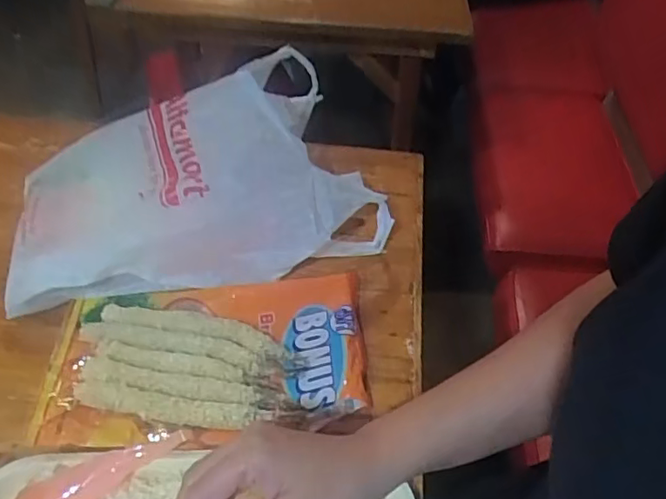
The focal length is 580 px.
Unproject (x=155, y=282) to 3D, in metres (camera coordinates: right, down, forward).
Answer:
(-0.160, 0.030, 0.533)

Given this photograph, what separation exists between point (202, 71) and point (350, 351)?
0.84m

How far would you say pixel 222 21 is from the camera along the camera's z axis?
0.96 meters

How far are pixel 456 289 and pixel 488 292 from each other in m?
0.09

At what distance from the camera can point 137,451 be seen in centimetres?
42.3

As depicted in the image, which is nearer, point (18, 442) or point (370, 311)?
point (18, 442)

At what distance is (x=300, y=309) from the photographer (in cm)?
52.4

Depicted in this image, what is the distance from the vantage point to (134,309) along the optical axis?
514mm

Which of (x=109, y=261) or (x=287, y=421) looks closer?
(x=287, y=421)

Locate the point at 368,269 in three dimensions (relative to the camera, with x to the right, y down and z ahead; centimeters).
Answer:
(3.6, 2.0, 57.9)

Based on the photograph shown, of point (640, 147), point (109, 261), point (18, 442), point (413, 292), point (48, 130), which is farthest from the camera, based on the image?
point (640, 147)

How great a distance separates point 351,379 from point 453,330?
113.5 centimetres

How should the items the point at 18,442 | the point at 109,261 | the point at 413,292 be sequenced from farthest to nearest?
the point at 413,292, the point at 109,261, the point at 18,442

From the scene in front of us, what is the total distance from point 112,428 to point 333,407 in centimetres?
16.4

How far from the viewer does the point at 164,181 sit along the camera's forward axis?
0.52 meters

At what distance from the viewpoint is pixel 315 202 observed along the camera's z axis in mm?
525

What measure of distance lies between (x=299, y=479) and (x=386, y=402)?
0.16 meters

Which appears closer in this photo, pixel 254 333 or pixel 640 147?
pixel 254 333

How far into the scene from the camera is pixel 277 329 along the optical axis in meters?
0.52

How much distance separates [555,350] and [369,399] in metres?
0.17

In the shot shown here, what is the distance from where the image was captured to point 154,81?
1316 mm

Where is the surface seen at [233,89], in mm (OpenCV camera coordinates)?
(-90, -146, 537)

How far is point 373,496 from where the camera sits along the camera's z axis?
342mm
